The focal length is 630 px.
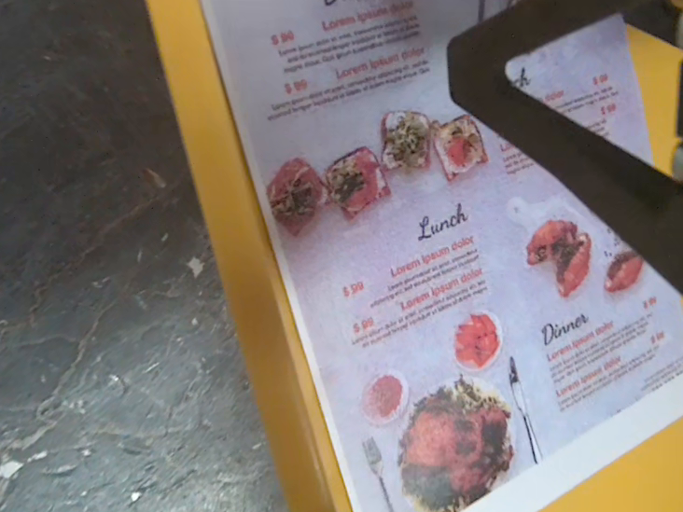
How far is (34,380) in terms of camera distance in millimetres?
165

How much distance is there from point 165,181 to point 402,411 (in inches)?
3.78

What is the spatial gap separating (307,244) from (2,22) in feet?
0.31

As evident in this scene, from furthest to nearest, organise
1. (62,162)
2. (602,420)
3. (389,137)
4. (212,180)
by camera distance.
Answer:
(602,420) → (389,137) → (62,162) → (212,180)

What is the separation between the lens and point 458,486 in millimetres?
207

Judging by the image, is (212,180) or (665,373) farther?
(665,373)

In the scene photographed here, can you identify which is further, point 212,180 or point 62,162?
point 62,162

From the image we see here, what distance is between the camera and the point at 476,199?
0.20 m

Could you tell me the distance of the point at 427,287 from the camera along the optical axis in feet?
0.64

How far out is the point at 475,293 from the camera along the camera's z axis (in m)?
0.20

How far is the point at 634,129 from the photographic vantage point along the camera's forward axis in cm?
21.8

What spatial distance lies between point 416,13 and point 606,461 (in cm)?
16.1

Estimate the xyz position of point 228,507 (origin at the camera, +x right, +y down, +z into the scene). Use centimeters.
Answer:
(-3.2, 6.6, 18.6)

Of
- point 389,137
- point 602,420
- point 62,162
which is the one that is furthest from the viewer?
point 602,420

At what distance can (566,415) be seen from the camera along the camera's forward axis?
0.719ft

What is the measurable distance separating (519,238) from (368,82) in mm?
70

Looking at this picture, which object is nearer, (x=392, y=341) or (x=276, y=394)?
(x=276, y=394)

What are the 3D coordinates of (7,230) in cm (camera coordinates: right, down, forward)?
(-8.2, -0.7, 15.8)

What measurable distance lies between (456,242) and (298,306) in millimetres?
54

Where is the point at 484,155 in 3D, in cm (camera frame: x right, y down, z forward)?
(4.7, -3.1, 19.8)

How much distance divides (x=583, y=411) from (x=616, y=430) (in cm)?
1.7

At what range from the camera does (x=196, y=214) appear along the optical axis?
0.569 feet

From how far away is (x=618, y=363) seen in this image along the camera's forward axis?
0.23 m
